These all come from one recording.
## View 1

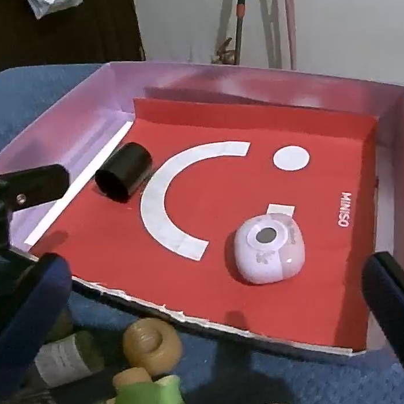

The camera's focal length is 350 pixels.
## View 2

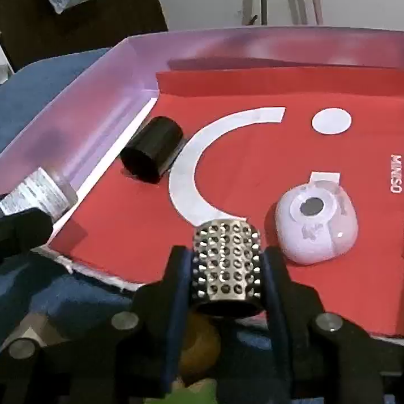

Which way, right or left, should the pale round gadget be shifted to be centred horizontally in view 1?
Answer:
left
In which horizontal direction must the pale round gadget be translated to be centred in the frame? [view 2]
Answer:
left
